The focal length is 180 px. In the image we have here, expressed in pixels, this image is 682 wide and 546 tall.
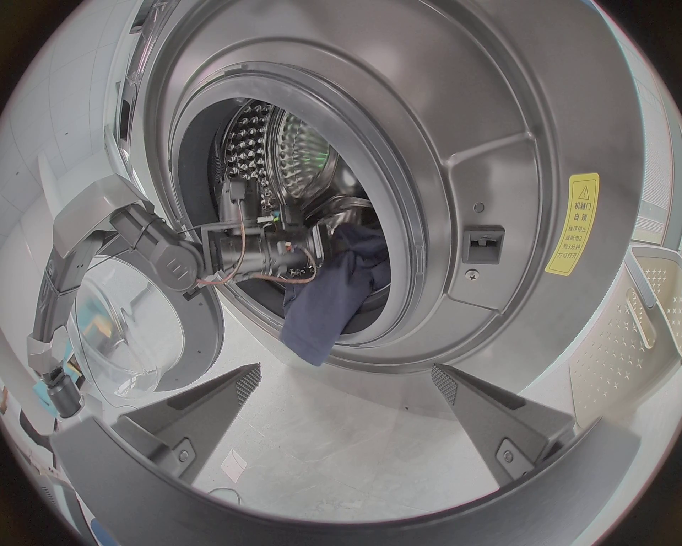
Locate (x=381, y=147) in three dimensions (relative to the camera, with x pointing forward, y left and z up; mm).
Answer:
(76, -19, 59)

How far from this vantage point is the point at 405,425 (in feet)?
1.151

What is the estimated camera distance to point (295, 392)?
20.03 inches

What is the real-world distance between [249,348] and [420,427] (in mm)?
704

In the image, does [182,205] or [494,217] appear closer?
[494,217]

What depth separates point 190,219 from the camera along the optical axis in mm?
212

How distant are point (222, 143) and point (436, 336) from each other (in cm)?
34.0

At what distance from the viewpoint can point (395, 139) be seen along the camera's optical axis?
0.072 meters

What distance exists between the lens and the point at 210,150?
0.179 meters

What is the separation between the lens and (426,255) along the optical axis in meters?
0.104

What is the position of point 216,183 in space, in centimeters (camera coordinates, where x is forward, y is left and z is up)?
(22.4, 18.6, 13.1)

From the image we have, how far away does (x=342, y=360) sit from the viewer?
0.957ft

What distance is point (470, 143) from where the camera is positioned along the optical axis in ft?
0.190

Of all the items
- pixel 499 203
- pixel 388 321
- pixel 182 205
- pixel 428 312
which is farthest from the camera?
pixel 182 205

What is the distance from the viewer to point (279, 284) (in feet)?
1.130

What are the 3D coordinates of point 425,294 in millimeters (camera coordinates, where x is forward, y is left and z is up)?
(123, -59, -16)

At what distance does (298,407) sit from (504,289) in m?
0.589

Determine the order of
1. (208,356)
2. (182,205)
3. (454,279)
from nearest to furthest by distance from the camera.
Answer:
(454,279), (182,205), (208,356)

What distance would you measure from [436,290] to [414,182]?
73 millimetres

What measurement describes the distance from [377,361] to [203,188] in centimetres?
34.5

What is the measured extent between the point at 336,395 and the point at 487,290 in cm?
51.7

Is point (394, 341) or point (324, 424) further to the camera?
point (324, 424)

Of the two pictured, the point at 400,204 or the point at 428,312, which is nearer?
the point at 400,204
